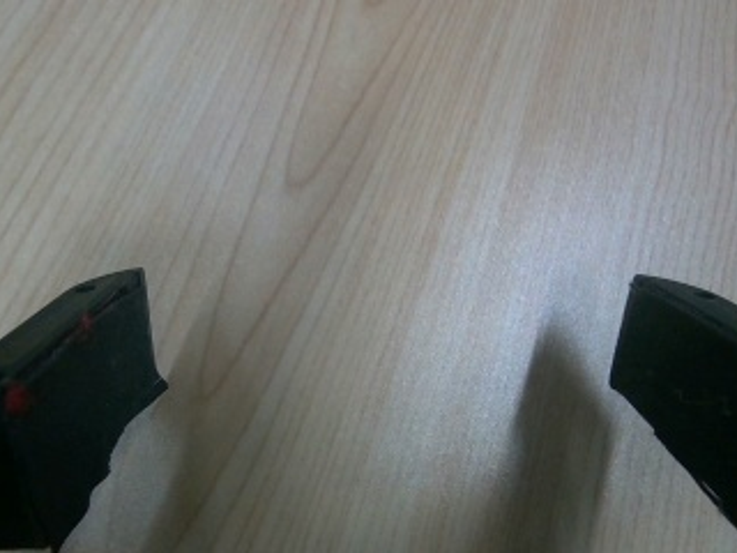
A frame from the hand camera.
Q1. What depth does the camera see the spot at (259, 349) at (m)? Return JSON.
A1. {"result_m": 0.105}

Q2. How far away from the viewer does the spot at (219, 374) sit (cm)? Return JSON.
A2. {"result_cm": 10.2}

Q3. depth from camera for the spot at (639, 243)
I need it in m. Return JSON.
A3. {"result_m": 0.119}

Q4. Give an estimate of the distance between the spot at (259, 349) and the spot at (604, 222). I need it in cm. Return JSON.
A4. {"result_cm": 8.4}

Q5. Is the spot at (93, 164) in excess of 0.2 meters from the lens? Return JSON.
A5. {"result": false}

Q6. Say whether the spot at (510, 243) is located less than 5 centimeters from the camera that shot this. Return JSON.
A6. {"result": false}

